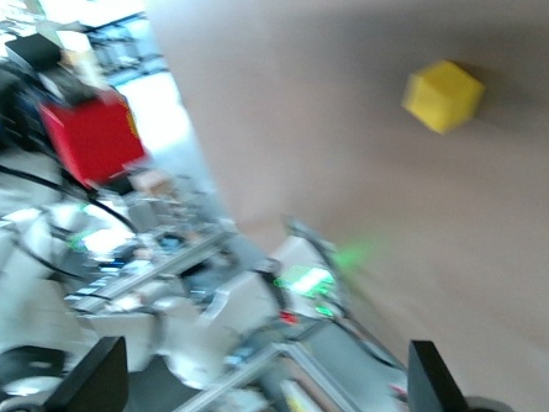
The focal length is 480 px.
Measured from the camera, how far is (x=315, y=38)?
70.3 centimetres

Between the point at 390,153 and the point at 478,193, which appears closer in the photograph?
the point at 478,193

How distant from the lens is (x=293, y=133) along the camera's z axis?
92.4cm

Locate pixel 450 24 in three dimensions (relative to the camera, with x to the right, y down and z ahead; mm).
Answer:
(182, -188, 471)

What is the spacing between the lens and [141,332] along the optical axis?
3.244 feet

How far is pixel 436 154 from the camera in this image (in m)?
0.589

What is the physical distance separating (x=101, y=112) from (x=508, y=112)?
37.9cm

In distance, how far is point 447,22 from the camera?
0.473m

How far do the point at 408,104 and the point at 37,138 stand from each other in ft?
1.247

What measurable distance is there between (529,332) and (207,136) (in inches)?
42.54

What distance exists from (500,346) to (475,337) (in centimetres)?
4.7

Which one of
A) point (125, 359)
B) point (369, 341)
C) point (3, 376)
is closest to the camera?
point (125, 359)

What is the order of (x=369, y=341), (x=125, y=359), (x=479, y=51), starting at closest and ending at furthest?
(x=125, y=359) < (x=479, y=51) < (x=369, y=341)

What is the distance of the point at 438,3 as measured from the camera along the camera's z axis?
0.470 metres

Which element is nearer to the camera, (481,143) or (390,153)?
(481,143)

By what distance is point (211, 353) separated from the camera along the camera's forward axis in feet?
3.520

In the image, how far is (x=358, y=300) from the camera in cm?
103.5

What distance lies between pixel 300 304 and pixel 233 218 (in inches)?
23.61

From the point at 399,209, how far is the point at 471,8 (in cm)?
34.5

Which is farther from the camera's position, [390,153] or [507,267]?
[390,153]

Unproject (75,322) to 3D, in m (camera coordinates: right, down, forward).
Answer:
(-0.303, 0.177, 0.759)

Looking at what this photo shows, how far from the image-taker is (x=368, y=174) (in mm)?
756

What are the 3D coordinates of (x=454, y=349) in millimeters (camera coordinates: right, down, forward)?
(296, 235, 779)
